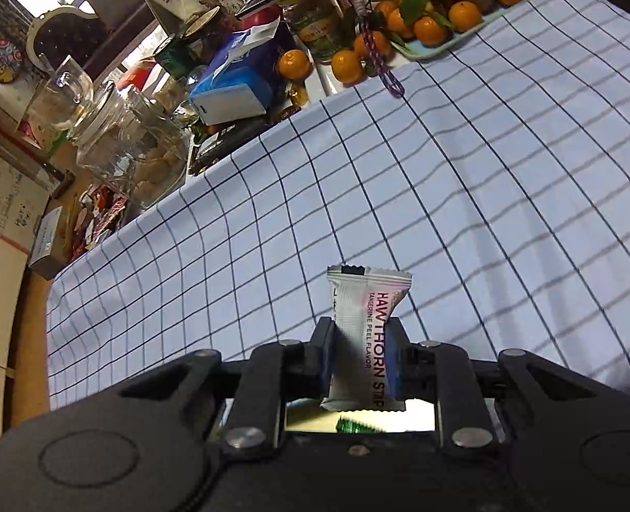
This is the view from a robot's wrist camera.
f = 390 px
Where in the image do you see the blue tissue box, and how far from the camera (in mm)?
235,87, 419 mm

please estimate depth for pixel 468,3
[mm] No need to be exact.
Around 339 mm.

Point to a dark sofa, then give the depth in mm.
Can't see any dark sofa.

